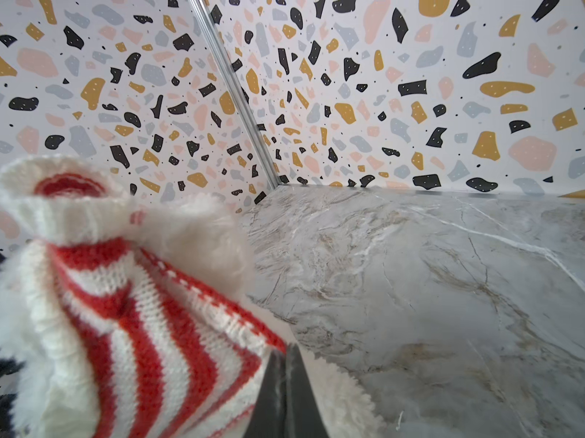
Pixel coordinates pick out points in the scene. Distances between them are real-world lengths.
The distance separating the spot at (450, 191) and the spot at (399, 42) is roughly 30.1 centimetres.
The spot at (533, 120) and the spot at (56, 216) sit about 57.7 centimetres from each other.
From the viewpoint of this photo, the spot at (556, 372) is 24.6 centimetres away.
The distance from the camera to the spot at (92, 230) is 8.4 centimetres.
The camera's distance to the spot at (56, 216) comes out to 7.8 centimetres.
The camera's distance to the spot at (558, 119) comes out to 38.1 centimetres.
